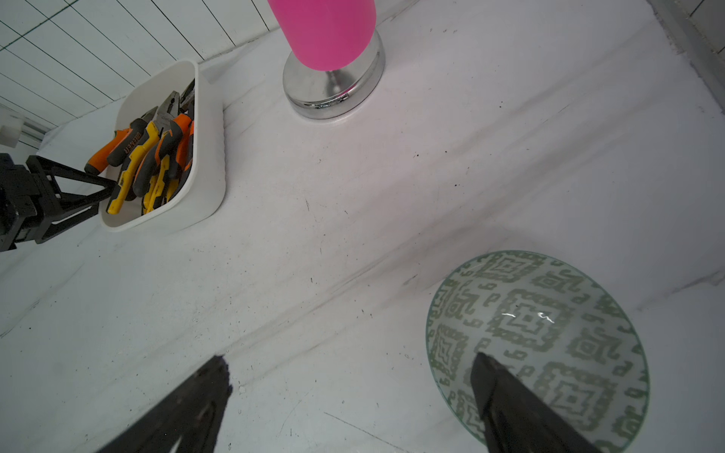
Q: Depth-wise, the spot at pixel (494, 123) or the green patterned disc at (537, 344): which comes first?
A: green patterned disc at (537, 344)
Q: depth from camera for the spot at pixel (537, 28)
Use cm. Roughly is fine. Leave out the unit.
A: 28
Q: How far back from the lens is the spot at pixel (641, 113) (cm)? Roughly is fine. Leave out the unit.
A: 22
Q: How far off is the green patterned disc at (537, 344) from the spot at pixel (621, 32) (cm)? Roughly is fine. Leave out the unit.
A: 30
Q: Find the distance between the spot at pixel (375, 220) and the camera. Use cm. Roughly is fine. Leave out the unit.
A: 27
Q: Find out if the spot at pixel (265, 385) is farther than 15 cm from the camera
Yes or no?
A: yes
